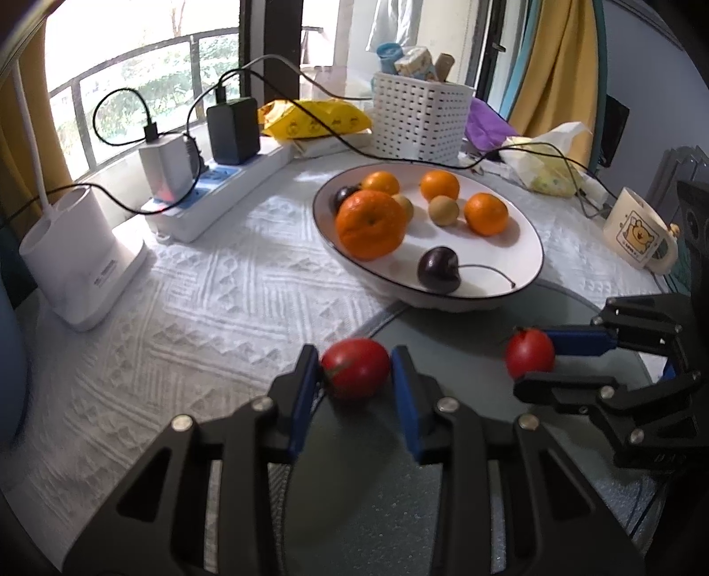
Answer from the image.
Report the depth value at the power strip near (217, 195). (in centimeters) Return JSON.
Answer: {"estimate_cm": 20.9}
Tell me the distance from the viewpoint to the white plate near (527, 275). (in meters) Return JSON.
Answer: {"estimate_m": 0.152}
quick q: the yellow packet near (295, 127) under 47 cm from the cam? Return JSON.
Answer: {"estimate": true}
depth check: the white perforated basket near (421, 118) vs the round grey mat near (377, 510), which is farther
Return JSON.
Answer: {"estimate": "white perforated basket"}
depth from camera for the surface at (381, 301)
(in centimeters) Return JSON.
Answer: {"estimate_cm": 16.9}
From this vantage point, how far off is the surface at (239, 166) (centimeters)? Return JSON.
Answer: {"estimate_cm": 23.7}
